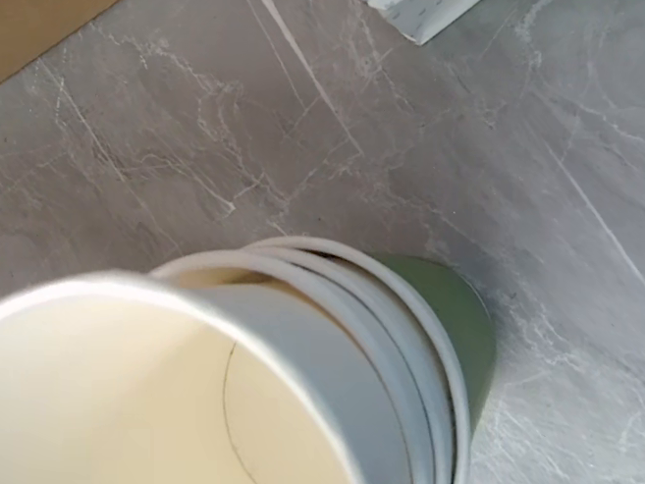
Q: Depth to the spot at (432, 6), please. Report lengths in m.
A: 0.240 metres
Q: Depth to the spot at (590, 26), please. Report lengths in m.
A: 0.239 metres
Q: Depth to the spot at (463, 163), please. Report lengths in m.
A: 0.265 metres
Q: Depth to the spot at (440, 268), please. Report lengths in m.
A: 0.261 metres
Q: Depth to the spot at (10, 139), please. Report lengths in m.
A: 0.383 metres
Q: Depth to the spot at (12, 215), please. Report lengths in m.
A: 0.384 metres
